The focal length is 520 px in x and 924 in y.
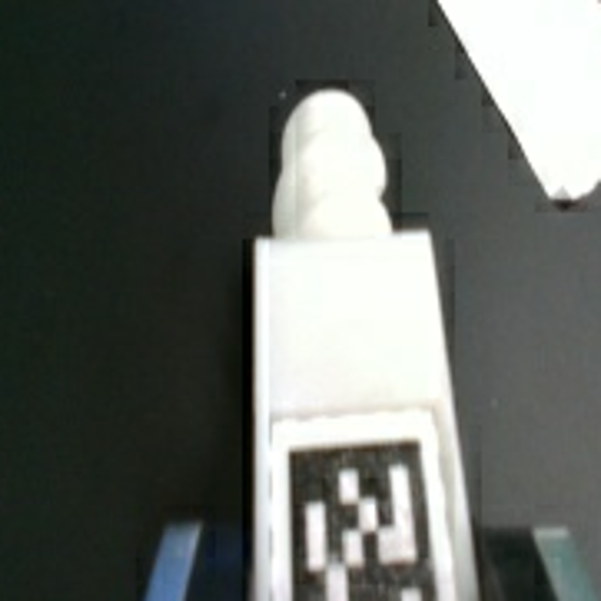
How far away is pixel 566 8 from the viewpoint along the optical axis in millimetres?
165

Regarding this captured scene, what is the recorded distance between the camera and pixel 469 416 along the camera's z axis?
0.379 ft

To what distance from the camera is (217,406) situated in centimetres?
11.2

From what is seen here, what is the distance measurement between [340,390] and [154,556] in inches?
1.94

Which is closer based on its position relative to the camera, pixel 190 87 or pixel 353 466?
pixel 353 466

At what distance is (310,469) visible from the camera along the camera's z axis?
0.221 feet

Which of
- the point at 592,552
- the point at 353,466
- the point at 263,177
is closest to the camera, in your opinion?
the point at 353,466

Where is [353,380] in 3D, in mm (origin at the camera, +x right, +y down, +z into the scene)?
(7, 6, 72)

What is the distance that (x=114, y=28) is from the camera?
5.78 inches

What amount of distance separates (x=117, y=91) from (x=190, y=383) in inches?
2.12

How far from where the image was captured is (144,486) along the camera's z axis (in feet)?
0.347

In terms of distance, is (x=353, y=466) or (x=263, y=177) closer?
(x=353, y=466)

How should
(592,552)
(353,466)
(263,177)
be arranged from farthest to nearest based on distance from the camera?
(263,177) → (592,552) → (353,466)

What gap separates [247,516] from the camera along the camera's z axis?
105mm

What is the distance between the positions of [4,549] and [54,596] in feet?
0.036

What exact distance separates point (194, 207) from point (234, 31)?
38 millimetres

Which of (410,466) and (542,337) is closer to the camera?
(410,466)

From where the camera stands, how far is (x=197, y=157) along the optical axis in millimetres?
134

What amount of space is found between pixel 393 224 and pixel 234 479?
5.4 cm

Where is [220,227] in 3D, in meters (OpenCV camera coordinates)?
(-0.019, -0.010, 0.127)

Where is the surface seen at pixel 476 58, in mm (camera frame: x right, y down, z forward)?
(53, -41, 154)

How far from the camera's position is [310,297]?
0.076 m
